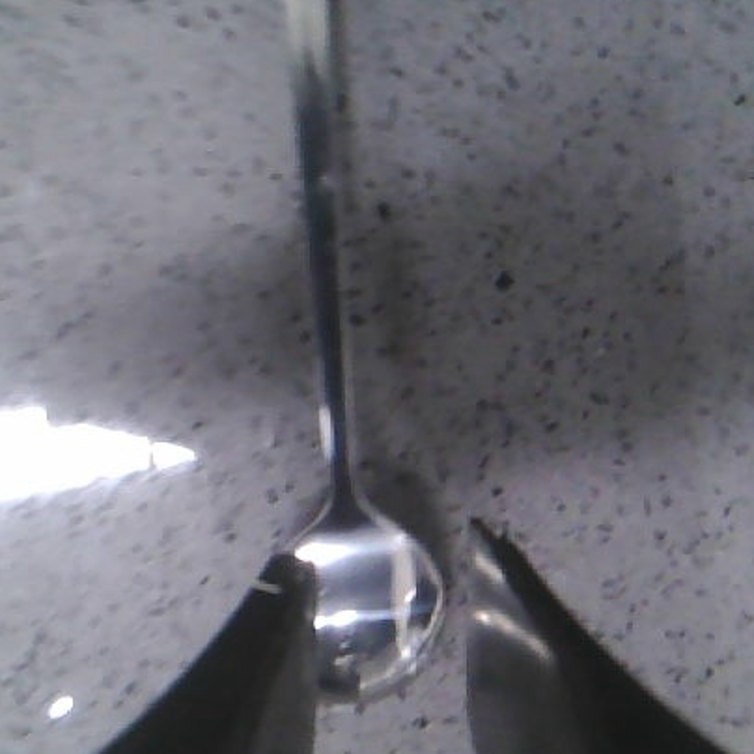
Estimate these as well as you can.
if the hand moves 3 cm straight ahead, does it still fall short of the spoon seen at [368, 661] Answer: Yes
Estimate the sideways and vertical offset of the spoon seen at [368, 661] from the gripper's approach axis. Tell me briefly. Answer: Go 0.6 cm to the left and 5.0 cm down.
